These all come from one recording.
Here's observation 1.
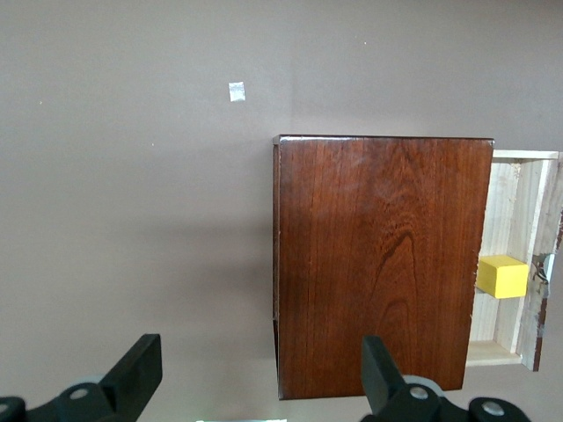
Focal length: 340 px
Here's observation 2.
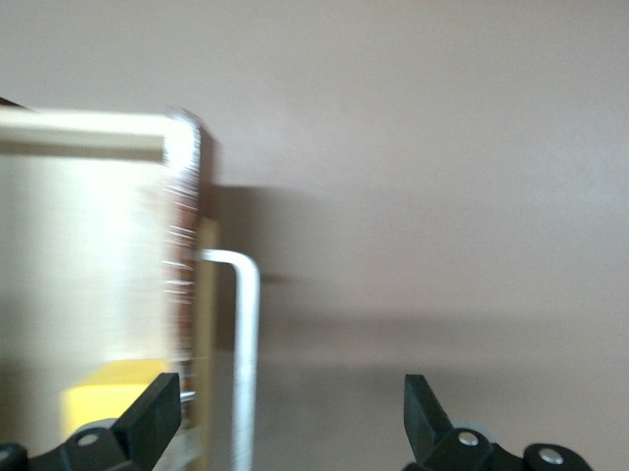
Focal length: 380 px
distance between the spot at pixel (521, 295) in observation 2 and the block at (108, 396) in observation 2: 38.5 cm
